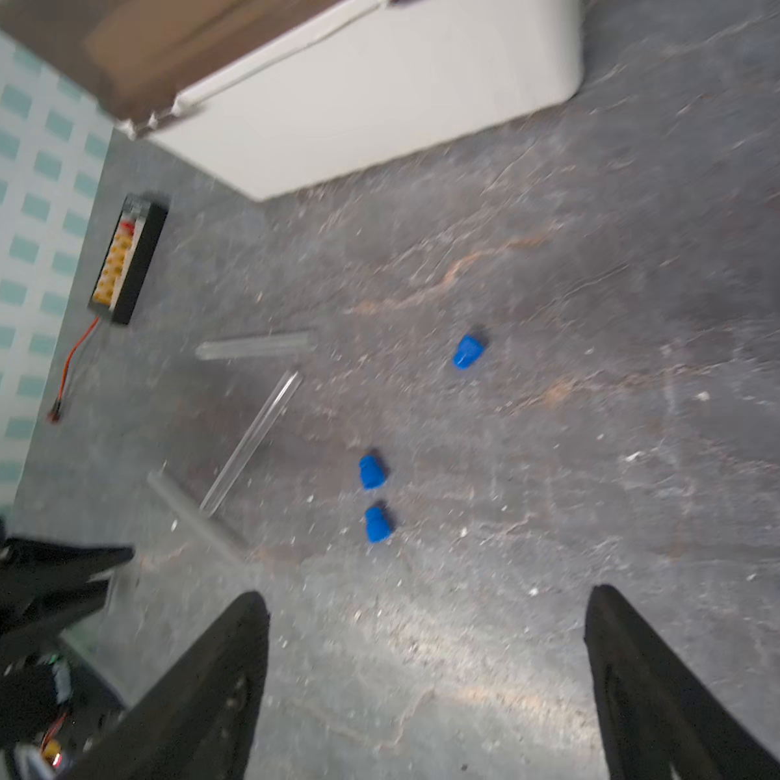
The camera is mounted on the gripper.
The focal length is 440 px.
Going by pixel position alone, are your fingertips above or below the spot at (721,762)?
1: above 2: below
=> 1
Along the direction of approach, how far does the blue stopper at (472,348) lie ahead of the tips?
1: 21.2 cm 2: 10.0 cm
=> 1
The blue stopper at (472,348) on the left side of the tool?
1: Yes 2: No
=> 2
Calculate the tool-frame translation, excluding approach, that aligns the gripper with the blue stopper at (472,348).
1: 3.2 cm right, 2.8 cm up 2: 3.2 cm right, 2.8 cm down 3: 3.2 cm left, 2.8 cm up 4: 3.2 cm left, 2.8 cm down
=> 2
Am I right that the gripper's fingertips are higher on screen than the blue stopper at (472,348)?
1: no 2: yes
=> 1
